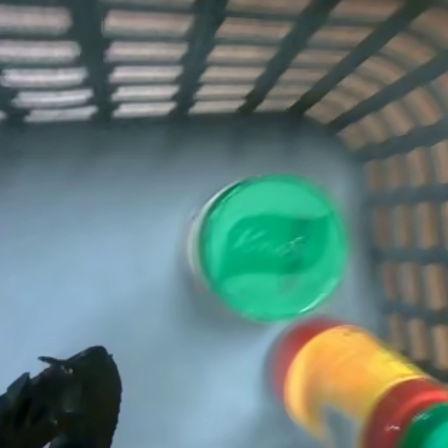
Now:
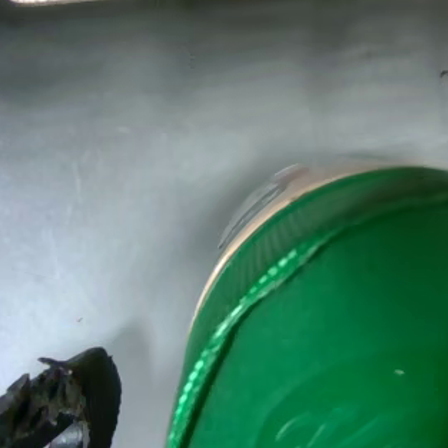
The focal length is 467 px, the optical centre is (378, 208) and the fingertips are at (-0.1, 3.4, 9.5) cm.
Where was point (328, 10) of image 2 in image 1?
[239, 128]
